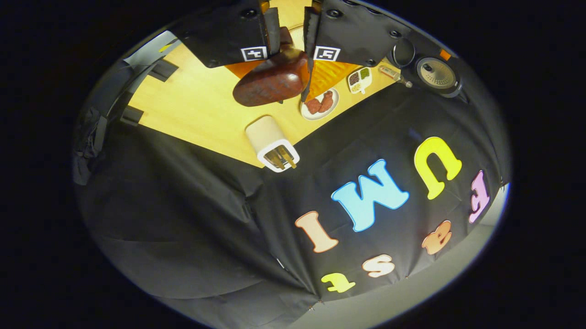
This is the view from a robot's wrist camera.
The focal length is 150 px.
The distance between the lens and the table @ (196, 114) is 367 mm.
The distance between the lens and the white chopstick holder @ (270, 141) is 463 mm.
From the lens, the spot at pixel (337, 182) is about 757 mm away.
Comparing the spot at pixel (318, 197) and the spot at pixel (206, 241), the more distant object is the spot at pixel (318, 197).
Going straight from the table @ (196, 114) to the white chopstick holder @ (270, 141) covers 271 mm.
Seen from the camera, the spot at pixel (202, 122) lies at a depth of 409 mm.
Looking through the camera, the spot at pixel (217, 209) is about 728 mm away.
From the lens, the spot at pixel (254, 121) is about 527 mm away.
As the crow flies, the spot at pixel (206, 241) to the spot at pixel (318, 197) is 668 mm.
